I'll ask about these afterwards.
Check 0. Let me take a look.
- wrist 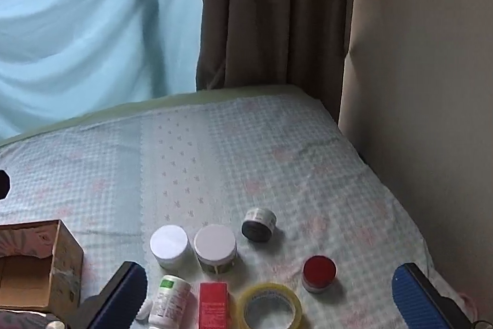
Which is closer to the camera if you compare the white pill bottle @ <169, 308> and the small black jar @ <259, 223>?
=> The white pill bottle.
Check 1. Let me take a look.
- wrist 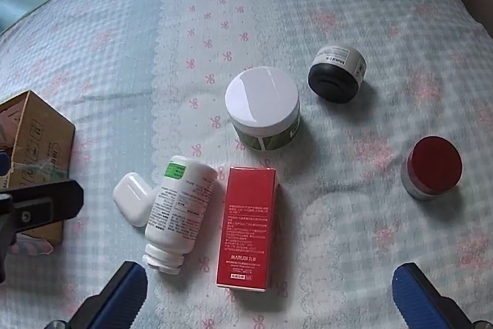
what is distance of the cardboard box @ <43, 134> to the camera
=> 272 millimeters.
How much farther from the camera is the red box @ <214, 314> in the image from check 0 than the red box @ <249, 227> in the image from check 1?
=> 149 millimeters.
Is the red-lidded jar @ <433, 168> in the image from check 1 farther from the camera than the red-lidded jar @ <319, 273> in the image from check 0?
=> No.
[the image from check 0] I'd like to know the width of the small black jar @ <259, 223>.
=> 54 millimeters.
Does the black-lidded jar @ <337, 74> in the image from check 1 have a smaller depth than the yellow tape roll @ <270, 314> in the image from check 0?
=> Yes.
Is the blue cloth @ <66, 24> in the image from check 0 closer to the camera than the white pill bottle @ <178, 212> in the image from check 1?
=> No.
